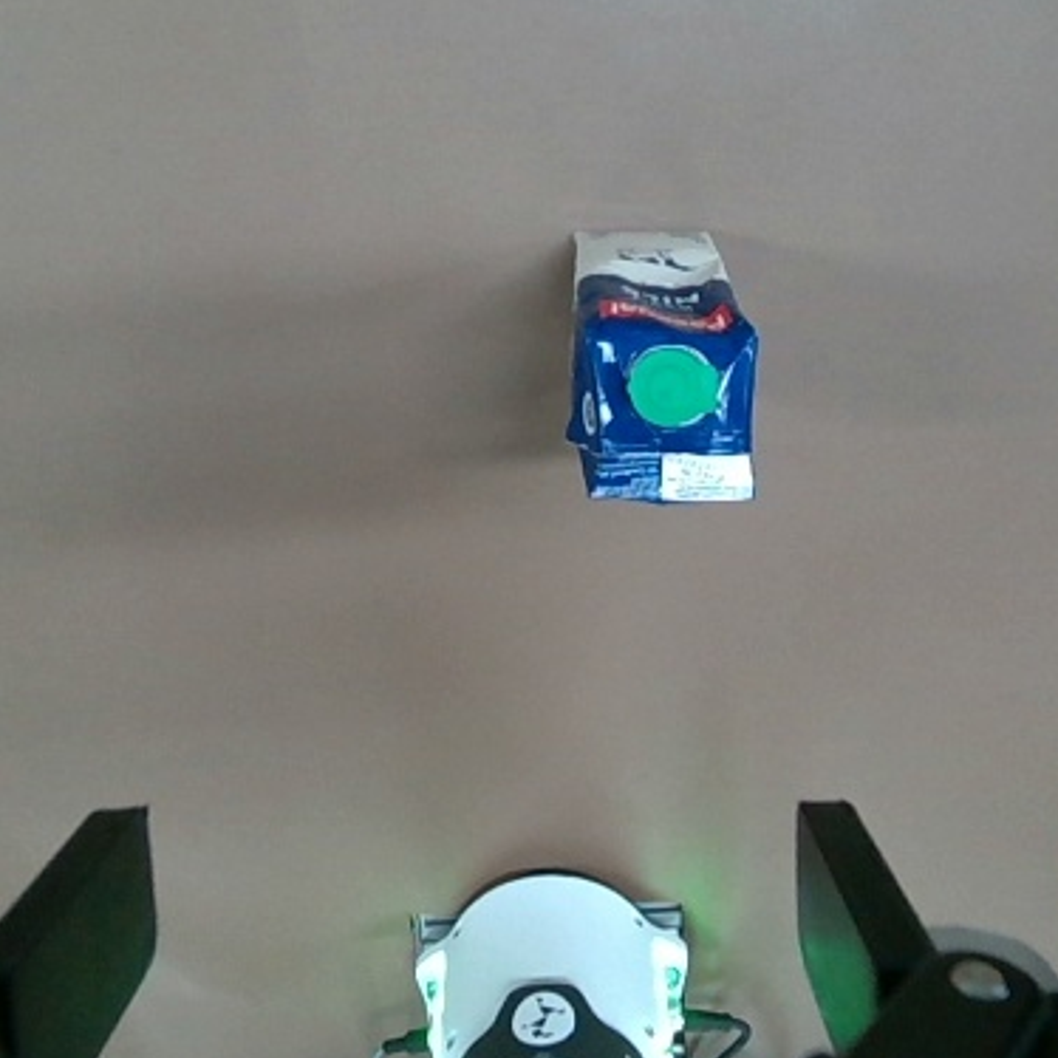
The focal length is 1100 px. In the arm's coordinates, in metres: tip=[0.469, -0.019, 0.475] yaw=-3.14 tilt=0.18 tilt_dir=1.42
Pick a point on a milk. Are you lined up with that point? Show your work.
Milk: pixel (660, 405)
Spot straight below the gripper: (542, 282)
Error right in the image ≈ 0.050 m
Error up in the image ≈ -0.014 m
Image right, in the arm's axes = (cos(yaw), sin(yaw)) = (cos(-3.14), sin(-3.14)) = (-1.000, -0.002)
Image up, in the arm's axes = (-sin(yaw), cos(yaw)) = (0.002, -1.000)
Move = error right · image right + error up · image up = 0.050 · (-1.000, -0.002) + (-0.014) · (0.002, -1.000) = (-0.050, 0.014) m
New position = tip + move = (0.469, -0.019) + (-0.050, 0.014) = (0.419, -0.005) m
Distance to move = √((-0.050)² + 0.014²) = 0.052 m
Lined up (within 0.02 m)? 0.052 ≥ 0.02, so no
